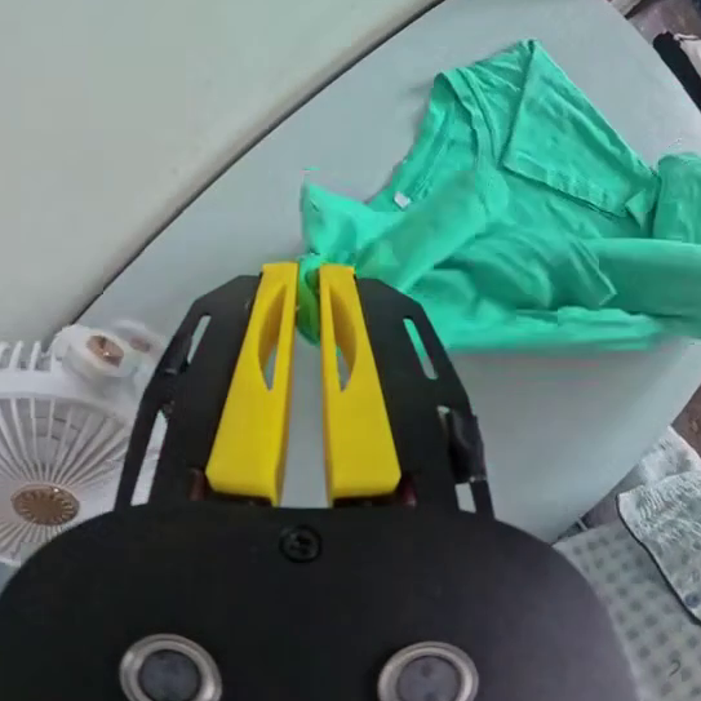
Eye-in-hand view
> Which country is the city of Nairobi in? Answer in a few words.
It is in Kenya.
> Work out how far the pale table seen at x=517, y=434 is from the camera's viewpoint. No need to be exact. Answer in a sentence.
In camera coordinates, the pale table seen at x=517, y=434 has a depth of 371 millimetres.
> Depth to the surface at x=306, y=461, please. No need to be exact. Answer in a sentence.
From the viewpoint of this photo, the surface at x=306, y=461 is 363 millimetres away.
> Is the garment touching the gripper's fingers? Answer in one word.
Yes
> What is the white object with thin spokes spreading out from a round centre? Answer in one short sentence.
It is a white fan.
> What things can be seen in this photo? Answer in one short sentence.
A black gripper with yellow fingers, a green shirt, a pale table, a white fan and some cloth are in view.
